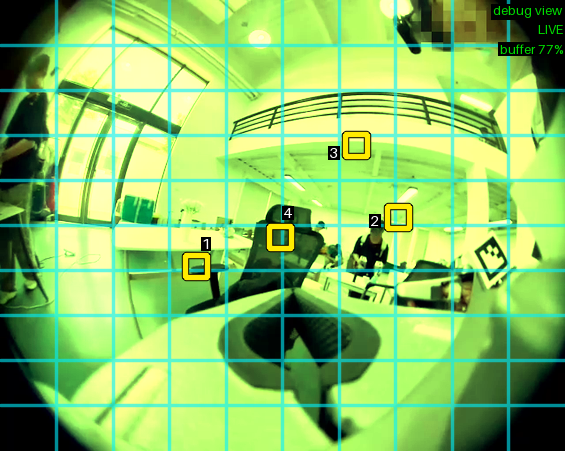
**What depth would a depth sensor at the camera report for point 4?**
0.92 m

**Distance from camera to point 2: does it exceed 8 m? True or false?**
false

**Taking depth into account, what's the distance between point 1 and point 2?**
6.61 m

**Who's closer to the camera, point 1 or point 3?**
point 1

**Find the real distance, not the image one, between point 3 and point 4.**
1.80 m

